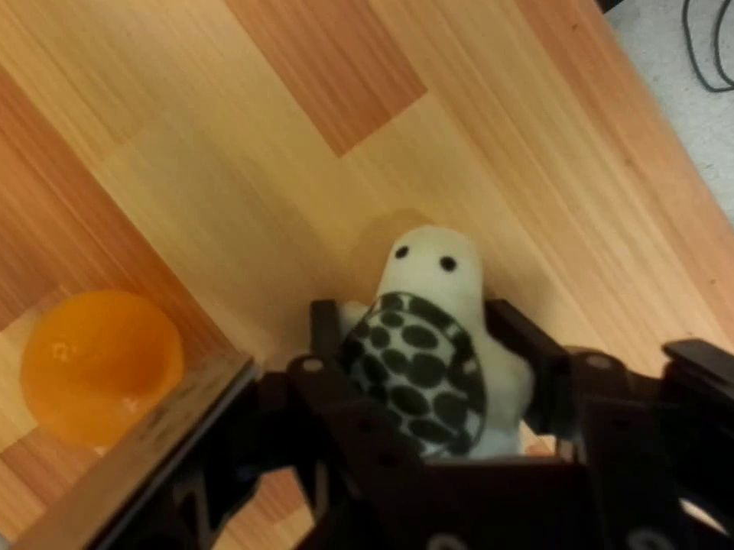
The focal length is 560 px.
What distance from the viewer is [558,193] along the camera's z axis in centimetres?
17.9

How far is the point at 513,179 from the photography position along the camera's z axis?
0.178 meters

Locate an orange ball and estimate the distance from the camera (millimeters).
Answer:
[96,367], 147 millimeters

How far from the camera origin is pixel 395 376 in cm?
14.2

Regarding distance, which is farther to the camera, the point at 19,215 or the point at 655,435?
the point at 19,215

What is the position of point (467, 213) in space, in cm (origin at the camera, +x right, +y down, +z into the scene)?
(3.1, -1.9, 18.0)

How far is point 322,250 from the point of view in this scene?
0.182 m

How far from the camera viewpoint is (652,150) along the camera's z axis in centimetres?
17.6

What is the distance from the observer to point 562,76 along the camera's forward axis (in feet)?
0.559

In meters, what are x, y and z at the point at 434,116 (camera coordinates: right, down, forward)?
(0.020, -0.048, 0.173)

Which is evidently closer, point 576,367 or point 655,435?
point 655,435

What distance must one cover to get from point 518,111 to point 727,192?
820mm

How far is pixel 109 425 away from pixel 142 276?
0.174 feet

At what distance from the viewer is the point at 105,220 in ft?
0.584

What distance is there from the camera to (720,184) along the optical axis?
84.1 centimetres

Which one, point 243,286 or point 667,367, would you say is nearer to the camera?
point 667,367

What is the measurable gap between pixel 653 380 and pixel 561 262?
0.213 feet

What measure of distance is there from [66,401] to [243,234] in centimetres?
7.2
